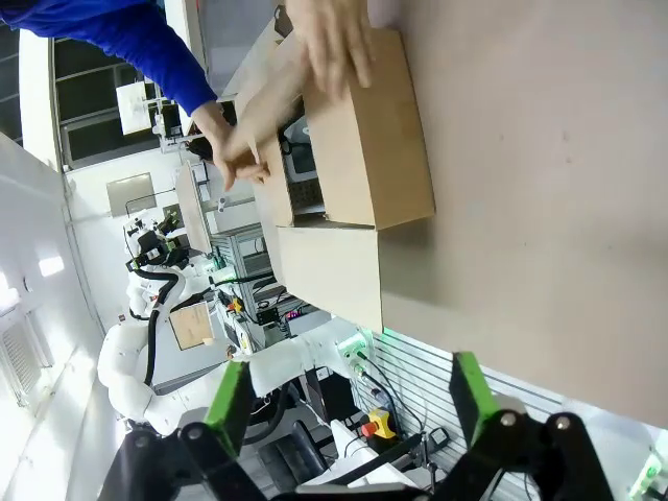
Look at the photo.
Input: Does the surface at column 555, row 165 or the box located at column 366, row 137 sit farther from the camera?
Output: the box located at column 366, row 137
Input: Roughly how far is the surface at column 490, row 111 from the box located at column 366, row 137 in the actual scene?
Output: 15.3cm
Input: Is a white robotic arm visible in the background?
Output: Yes
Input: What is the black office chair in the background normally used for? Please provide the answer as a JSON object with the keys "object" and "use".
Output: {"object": "black office chair", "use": "sitting"}
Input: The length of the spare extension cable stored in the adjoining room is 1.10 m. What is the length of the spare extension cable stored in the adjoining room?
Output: The spare extension cable is 1.10 m long.
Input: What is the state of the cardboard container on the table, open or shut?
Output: Open
Input: I'd like the distance from the camera to the surface at column 447, row 15.
Output: 37.2cm
Input: closer to camera: the surface at column 585, row 198 or the surface at column 367, row 111?
Output: the surface at column 585, row 198
